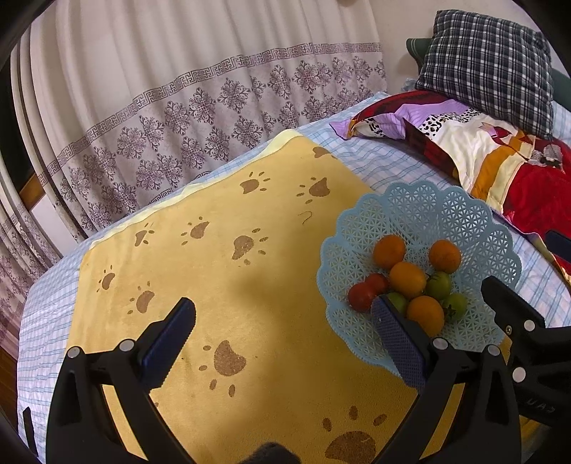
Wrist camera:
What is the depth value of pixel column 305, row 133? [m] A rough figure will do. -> Approximately 0.51 metres
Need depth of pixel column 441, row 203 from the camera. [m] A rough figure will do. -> Approximately 0.21 metres
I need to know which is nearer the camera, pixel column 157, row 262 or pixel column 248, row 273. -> Pixel column 248, row 273
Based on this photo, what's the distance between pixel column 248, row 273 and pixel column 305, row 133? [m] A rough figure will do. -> Approximately 0.39 metres
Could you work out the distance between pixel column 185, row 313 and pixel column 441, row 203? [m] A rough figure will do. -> Approximately 0.27 metres
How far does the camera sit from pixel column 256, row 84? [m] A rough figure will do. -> Approximately 0.69 metres
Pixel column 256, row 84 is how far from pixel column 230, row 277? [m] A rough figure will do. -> Approximately 0.76 metres
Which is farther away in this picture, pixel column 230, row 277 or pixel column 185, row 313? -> Pixel column 230, row 277
